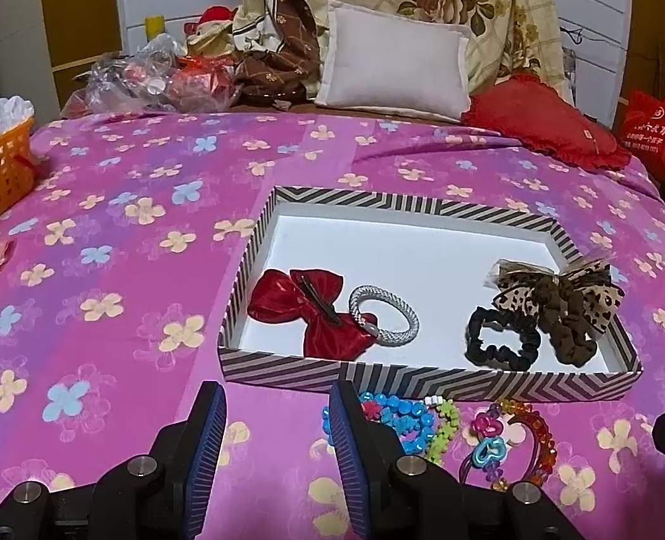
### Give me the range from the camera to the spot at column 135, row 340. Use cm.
It's 27.4 centimetres away.

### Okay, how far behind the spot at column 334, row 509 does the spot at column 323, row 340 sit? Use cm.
The spot at column 323, row 340 sits 8.1 centimetres further back.

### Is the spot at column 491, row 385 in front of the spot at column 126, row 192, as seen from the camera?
Yes.

